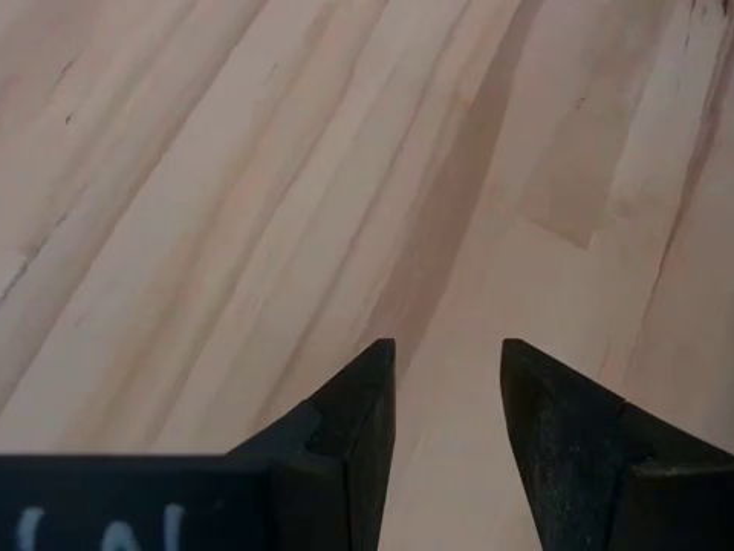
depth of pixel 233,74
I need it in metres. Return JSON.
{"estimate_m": 0.248}
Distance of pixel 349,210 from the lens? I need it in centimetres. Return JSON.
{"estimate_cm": 24.7}
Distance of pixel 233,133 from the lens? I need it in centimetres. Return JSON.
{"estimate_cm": 24.3}
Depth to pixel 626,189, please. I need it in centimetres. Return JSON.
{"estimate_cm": 27.8}
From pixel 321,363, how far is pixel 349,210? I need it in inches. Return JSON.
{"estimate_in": 3.0}
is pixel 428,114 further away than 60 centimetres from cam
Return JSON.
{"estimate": false}
